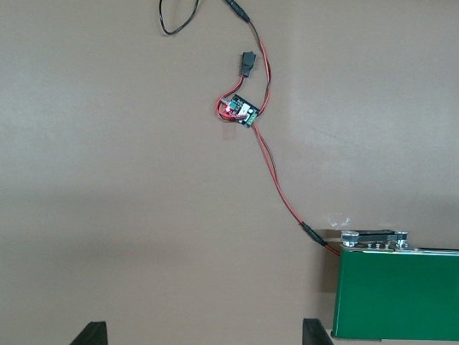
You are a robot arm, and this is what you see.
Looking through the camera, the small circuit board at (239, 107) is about 21 inches away.
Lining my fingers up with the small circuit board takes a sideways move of 1 inch to the right.
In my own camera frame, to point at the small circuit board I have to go up.
